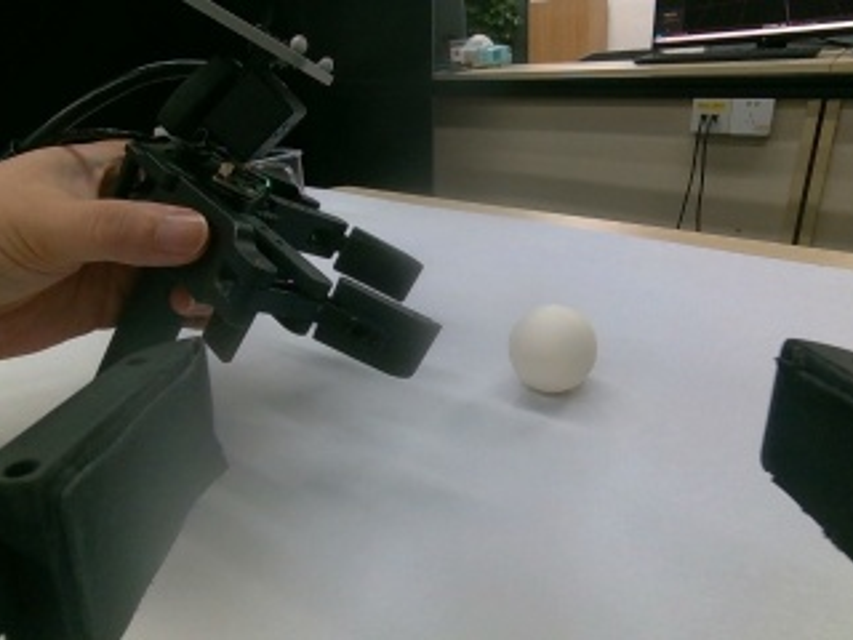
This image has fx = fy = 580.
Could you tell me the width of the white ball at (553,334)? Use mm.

37

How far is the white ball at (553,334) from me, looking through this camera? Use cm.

25.1

